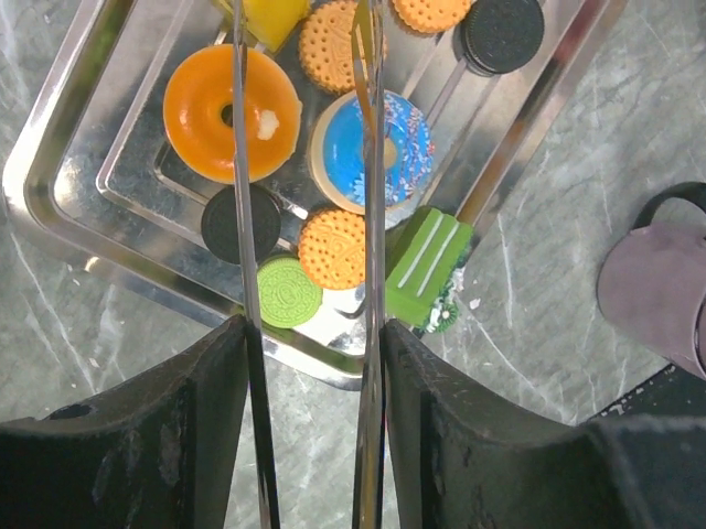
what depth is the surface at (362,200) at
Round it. ~26 centimeters
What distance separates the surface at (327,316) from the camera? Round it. ~31 centimeters
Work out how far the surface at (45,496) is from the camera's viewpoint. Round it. ~5 centimeters
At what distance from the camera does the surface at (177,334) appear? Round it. ~29 centimeters
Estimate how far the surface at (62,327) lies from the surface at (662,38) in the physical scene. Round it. ~42 centimeters
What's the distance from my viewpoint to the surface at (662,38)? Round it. ~31 centimeters
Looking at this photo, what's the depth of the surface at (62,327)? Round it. ~28 centimeters
